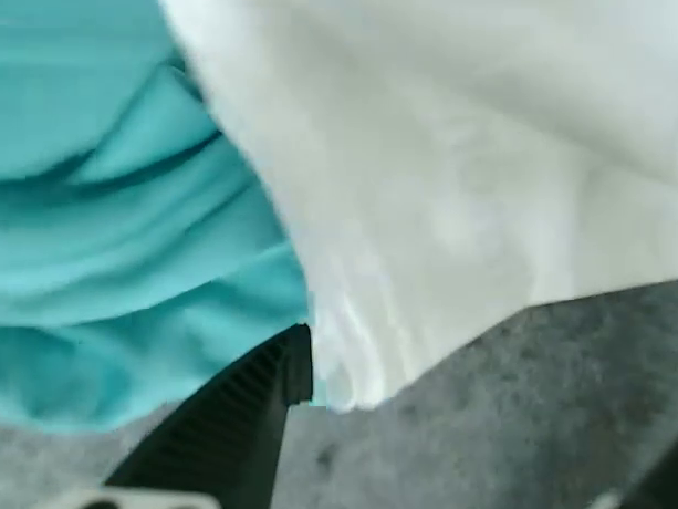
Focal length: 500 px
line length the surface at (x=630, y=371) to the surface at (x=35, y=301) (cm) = 20
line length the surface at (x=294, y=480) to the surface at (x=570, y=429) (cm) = 12
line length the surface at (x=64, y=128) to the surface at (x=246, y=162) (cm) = 4
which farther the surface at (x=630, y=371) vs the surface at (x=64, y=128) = surface at (x=630, y=371)
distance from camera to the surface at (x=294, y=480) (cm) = 21
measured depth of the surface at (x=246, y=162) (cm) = 13
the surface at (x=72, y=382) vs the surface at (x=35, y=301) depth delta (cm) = 3
